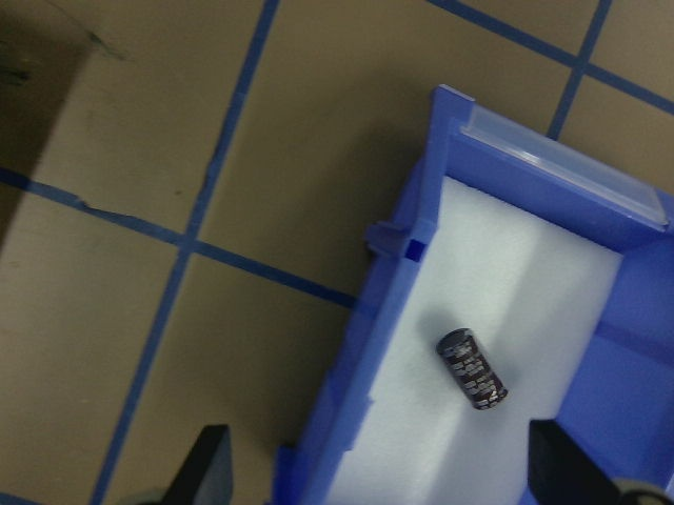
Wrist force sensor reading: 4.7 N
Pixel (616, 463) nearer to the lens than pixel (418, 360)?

Yes

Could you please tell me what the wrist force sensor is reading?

The wrist force sensor is reading 4.7 N.

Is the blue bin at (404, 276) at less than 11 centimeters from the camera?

No

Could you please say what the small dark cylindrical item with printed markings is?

It looks like a small electronic component, possibly a capacitor, though I can't be certain.

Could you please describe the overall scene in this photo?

The view looks down on a tan surface crossed by dark blue lines, with a blue plastic container on the right. Inside its pale base lies a small dark cylinder with light markings. Dark gripper tips show at the bottom edge of the view.

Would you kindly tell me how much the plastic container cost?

Sorry, I can't tell from the photo.

